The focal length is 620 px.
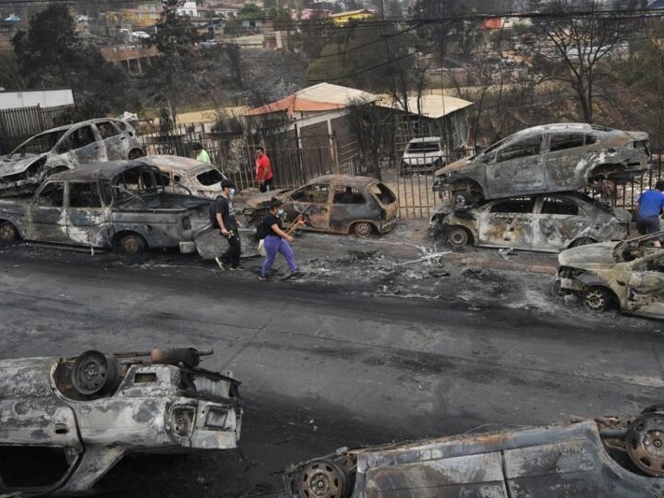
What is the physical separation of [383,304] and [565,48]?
2101cm

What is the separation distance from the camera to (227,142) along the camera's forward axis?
19.7m

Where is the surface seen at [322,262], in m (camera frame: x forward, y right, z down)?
(12.49, -0.18, 0.26)

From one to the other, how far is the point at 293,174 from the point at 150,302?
9.89m

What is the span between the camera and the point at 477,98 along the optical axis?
35.3 m

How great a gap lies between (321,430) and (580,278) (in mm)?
5220

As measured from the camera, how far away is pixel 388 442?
6420 mm

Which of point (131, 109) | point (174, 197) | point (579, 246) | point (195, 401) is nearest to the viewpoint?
point (195, 401)

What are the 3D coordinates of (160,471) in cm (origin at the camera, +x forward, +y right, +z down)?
(619, -168, 218)

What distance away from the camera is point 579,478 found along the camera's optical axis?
13.0ft

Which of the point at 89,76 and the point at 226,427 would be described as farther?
the point at 89,76

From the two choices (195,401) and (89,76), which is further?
(89,76)

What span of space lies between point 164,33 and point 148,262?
4337cm

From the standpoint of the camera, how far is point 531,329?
9099mm

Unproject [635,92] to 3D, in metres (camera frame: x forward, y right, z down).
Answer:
(33.15, 16.61, -8.54)

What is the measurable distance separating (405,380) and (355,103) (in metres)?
18.1

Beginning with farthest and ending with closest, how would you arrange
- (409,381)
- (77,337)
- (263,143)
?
(263,143), (77,337), (409,381)

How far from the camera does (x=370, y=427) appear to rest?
671 cm

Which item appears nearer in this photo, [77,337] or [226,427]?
[226,427]

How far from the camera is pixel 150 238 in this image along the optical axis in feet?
40.3

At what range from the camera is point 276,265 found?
40.3 ft

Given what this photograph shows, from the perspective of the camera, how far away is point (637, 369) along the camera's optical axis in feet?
25.5

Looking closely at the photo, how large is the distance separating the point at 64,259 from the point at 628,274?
10625 millimetres
